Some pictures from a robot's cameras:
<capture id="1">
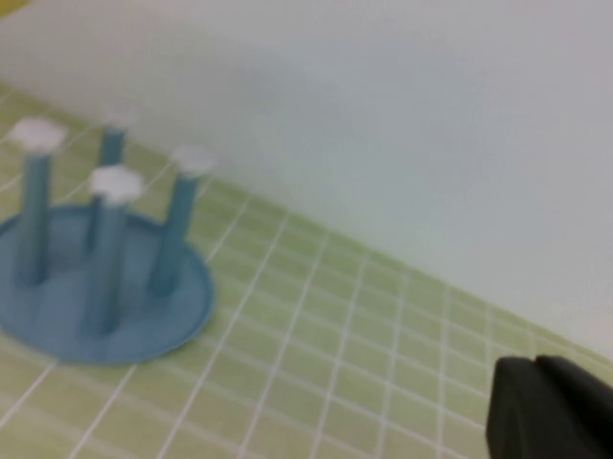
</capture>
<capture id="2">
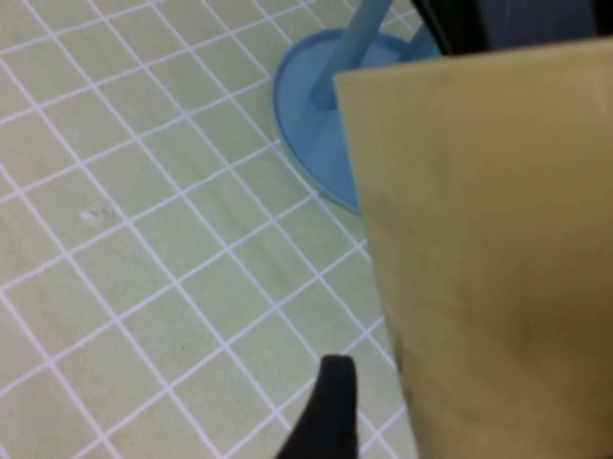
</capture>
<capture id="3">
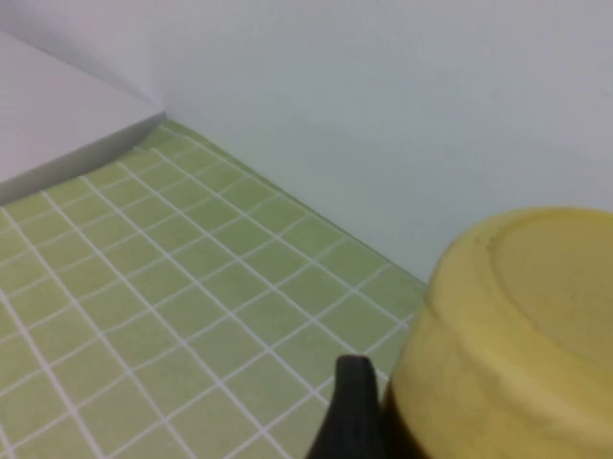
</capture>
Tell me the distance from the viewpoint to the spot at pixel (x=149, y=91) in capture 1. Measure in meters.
0.618
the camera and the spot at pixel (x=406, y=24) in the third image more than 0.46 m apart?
No.
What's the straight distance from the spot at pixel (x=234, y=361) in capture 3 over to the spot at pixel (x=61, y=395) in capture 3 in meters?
0.115
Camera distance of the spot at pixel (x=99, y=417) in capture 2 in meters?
0.279
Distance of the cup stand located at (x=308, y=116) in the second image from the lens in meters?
0.389
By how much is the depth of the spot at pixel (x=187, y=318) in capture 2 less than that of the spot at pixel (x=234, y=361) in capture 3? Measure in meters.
0.087
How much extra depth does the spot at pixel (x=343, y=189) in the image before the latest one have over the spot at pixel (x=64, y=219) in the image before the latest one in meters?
0.057
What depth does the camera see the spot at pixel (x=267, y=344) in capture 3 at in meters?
0.408
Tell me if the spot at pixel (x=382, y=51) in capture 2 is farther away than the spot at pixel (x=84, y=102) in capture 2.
Yes.
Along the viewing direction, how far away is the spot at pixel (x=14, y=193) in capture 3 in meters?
0.619
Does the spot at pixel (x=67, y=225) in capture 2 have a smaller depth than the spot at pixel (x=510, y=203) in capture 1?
Yes.
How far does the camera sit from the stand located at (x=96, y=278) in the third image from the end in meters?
0.393
